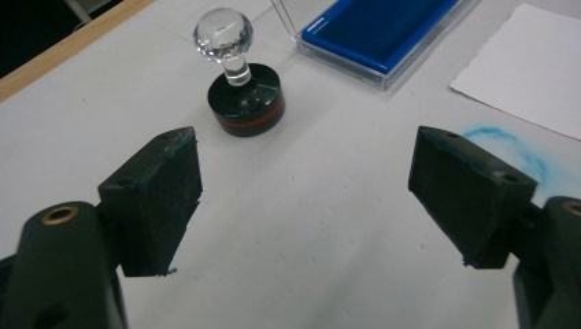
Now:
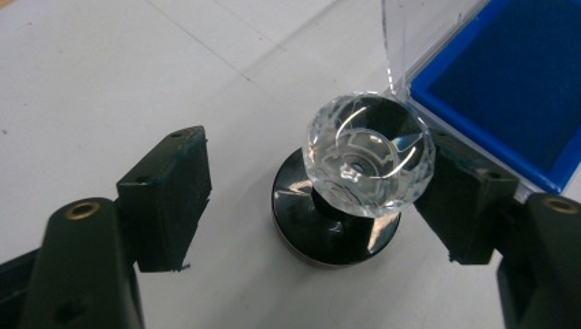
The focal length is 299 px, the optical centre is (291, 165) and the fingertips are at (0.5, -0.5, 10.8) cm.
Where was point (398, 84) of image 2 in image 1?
[298, 36]
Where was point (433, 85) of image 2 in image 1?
[319, 31]
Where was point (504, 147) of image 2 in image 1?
[359, 54]
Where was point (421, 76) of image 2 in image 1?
[310, 27]
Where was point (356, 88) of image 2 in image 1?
[280, 49]
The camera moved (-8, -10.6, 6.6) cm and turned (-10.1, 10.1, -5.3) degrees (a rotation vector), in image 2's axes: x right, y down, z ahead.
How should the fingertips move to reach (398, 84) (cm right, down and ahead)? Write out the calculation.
In image 1: (298, 36)
Lens distortion: small
Without the rotation = (298, 36) rotated by (10.1, -10.1, 5.3) degrees = (259, -35)
Disparity in x = 259 - 398 = -139 px
Pixels from centre = 259 - 291 = -32 px
Depth = (focal length × move right - pixels from centre × move ahead) / disparity = (299 × (-8) - (-32) × 6.6) / (-139) = (-2392 - (-211.2)) / (-139) = -2180.8 / (-139) = 15.7 cm
Right of the camera = (x - centre x) × depth / focal length = (398 - 291) × 15.7 / 299 = 5.6 cm
Down from the camera = (y - centre y) × depth / focal length = (84 - 165) × 15.7 / 299 = -4.3 cm
From the fingertips = (right, down, depth) - fingertips = (5.6, -4.3, 15.7) - (0.5, -0.5, 10.8) = (5.1, -3.8, 4.9) cm
Is that point where the fingertips would close? no
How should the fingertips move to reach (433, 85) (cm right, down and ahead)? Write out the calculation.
In image 1: (319, 31)
Lens distortion: small
Without the rotation = (319, 31) rotated by (10.1, -10.1, 5.3) degrees = (282, -37)
Disparity in x = 282 - 433 = -151 px
Pixels from centre = 282 - 291 = -9 px
Depth = (focal length × move right - pixels from centre × move ahead) / disparity = (299 × (-8) - (-9) × 6.6) / (-151) = (-2392 - (-59.4)) / (-151) = -2332.6 / (-151) = 15.4 cm
Right of the camera = (x - centre x) × depth / focal length = (433 - 291) × 15.4 / 299 = 7.3 cm
Down from the camera = (y - centre y) × depth / focal length = (85 - 165) × 15.4 / 299 = -4.1 cm
From the fingertips = (right, down, depth) - fingertips = (7.3, -4.1, 15.4) - (0.5, -0.5, 10.8) = (6.8, -3.6, 4.6) cm
Is that point where the fingertips would close? no
